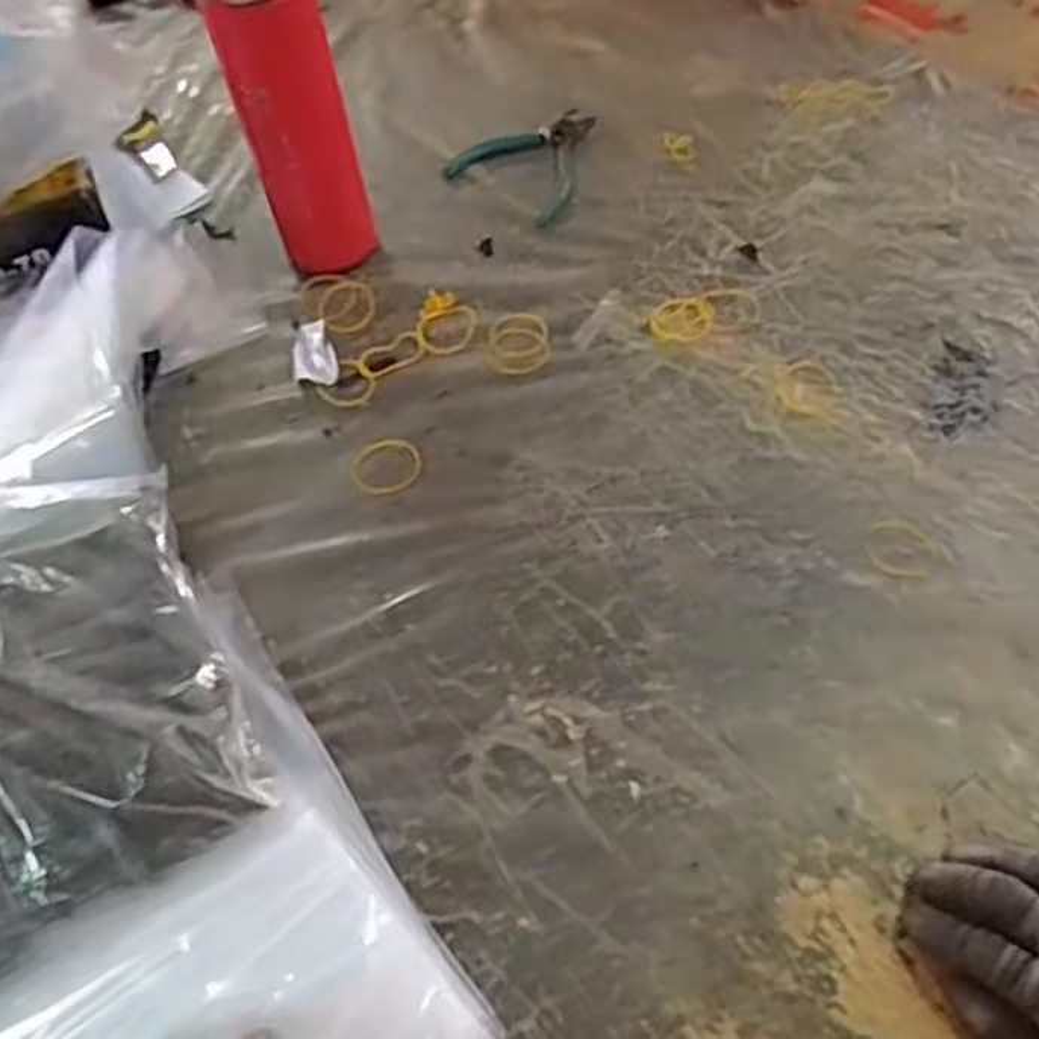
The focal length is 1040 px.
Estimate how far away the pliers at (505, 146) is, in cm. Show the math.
Edges: (449, 160), (561, 217)
Physical size across the view ≈ 9.4 cm
Apparent size = √((561 - 449)² + (217 - 160)²) = 126 px
Depth = focal length × physical size / apparent size = 1040 × 9.4 / 126 = 77.6 cm
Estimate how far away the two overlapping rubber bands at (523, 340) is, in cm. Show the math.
Edges: (485, 344), (551, 344)
Physical size across the view ≈ 4.3 cm
Apparent size = 551 - 485 = 66 px
Depth = focal length × physical size / apparent size = 1040 × 4.3 / 66 = 67.8 cm
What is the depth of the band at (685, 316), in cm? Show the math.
Edges: (646, 320), (716, 320)
Physical size across the view ≈ 4.6 cm
Apparent size = 716 - 646 = 70 px
Depth = focal length × physical size / apparent size = 1040 × 4.6 / 70 = 68.3 cm
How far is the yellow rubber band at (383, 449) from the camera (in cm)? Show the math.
Edges: (349, 466), (424, 466)
Physical size across the view ≈ 4.5 cm
Apparent size = 424 - 349 = 75 px
Depth = focal length × physical size / apparent size = 1040 × 4.5 / 75 = 62.4 cm
